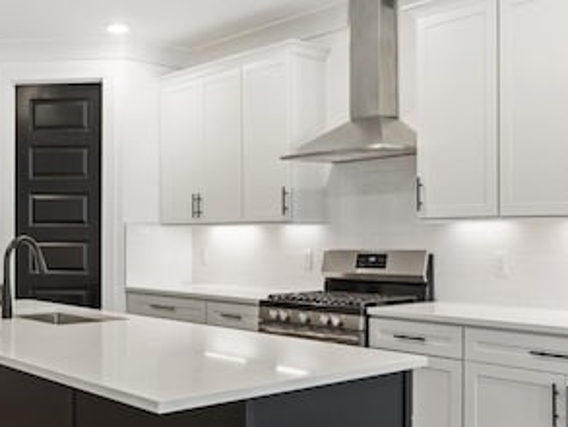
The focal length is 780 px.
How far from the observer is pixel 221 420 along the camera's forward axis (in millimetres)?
2080

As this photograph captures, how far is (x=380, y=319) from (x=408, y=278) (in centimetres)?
60

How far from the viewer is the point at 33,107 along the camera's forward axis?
560cm

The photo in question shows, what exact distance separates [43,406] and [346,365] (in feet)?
4.08

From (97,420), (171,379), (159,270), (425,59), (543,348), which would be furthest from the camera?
(159,270)

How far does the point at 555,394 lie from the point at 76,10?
3513mm

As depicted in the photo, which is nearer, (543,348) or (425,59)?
(543,348)

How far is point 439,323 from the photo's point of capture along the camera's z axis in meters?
3.67

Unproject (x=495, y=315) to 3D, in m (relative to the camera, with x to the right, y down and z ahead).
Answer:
(0.95, 0.46, 3.64)

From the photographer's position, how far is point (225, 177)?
17.0ft

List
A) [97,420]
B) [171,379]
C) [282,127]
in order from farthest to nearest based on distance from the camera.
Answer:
1. [282,127]
2. [97,420]
3. [171,379]

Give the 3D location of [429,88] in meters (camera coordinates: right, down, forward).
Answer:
(0.72, -0.63, 4.07)

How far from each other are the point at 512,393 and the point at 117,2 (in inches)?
124

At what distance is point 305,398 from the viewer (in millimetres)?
2164

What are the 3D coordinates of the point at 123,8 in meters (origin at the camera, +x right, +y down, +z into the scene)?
(-1.02, -1.29, 4.85)

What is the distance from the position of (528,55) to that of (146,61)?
297 centimetres

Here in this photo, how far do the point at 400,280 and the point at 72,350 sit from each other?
2.37 m

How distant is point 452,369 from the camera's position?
11.9 feet

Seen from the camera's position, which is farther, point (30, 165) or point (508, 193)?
point (30, 165)

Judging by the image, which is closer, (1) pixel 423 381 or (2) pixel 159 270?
(1) pixel 423 381

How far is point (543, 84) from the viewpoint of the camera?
11.9ft

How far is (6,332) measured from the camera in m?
2.95

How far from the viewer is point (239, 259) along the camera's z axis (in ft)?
18.4
